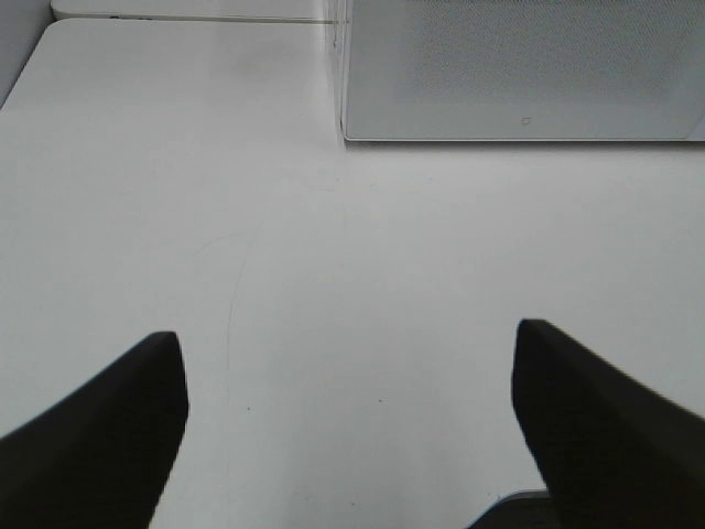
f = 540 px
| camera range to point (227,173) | 20.9 in. |
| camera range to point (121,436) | 3.6 in. |
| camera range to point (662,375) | 15.6 in. |
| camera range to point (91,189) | 20.3 in. |
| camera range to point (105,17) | 28.4 in. |
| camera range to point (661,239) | 18.8 in. |
